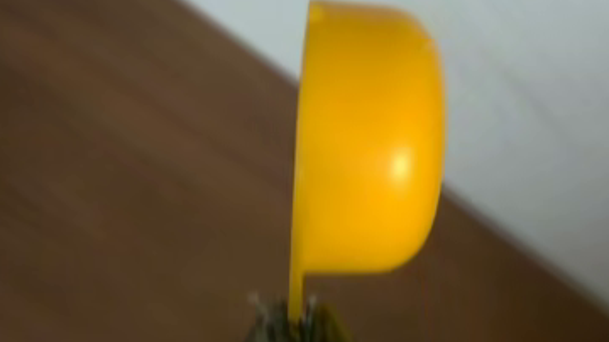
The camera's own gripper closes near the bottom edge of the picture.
**Question:** Depth estimate for the orange-yellow scoop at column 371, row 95, please. Measure in cm. Roughly is fine. Don't use digits.
**Answer:** ten centimetres

**Question:** Lateral offset direction of the orange-yellow scoop relative to the TCP: left or right?
**Answer:** right

**Question:** What's the vertical misalignment between the gripper heading and the orange-yellow scoop, seen in the wrist cam (cm)? Roughly is fine. Don't use digits.
**Answer:** three centimetres up

